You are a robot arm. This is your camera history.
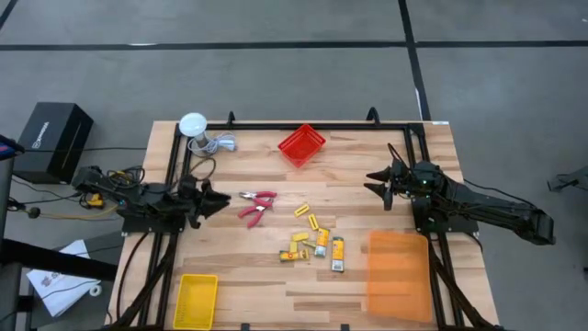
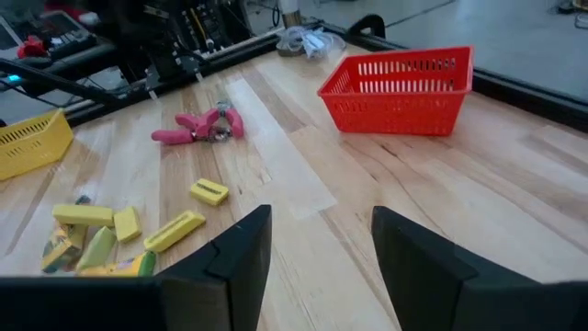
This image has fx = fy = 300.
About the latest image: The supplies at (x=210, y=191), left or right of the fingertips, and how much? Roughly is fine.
0.10 m left, more or less.
